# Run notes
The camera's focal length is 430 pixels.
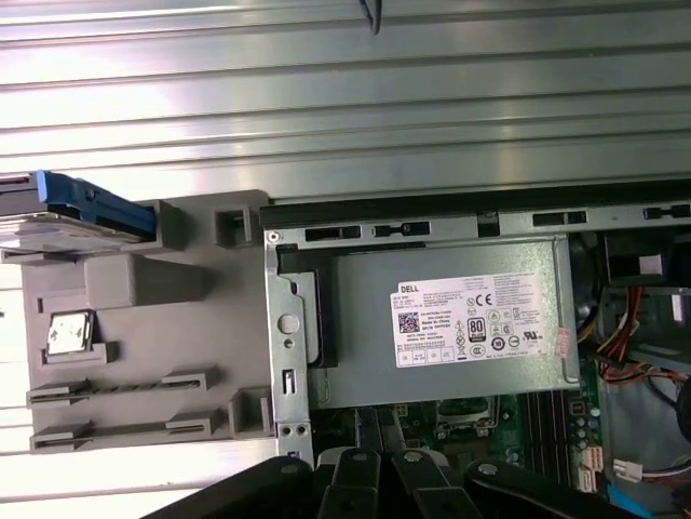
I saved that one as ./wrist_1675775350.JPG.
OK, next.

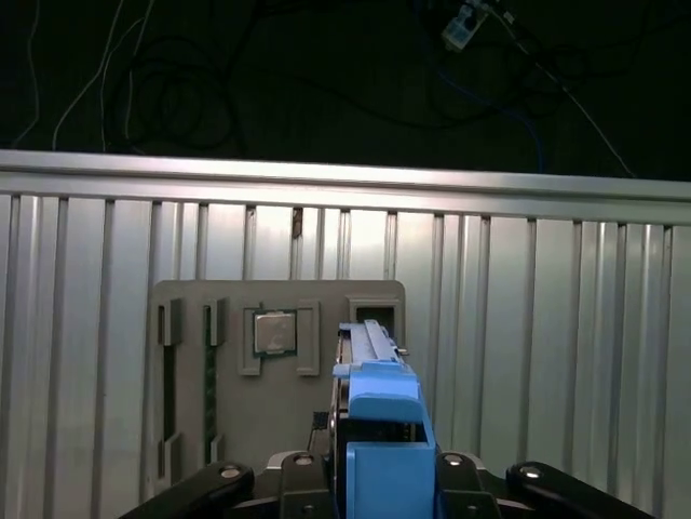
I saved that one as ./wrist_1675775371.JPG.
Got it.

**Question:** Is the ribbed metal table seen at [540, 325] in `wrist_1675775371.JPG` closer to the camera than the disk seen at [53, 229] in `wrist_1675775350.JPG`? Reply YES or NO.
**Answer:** NO

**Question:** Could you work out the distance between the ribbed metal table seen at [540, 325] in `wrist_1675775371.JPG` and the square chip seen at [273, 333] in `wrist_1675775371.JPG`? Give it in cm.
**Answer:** approximately 22.6 cm

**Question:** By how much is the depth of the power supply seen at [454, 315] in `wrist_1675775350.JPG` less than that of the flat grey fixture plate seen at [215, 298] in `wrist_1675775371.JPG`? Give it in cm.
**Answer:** 11.8 cm

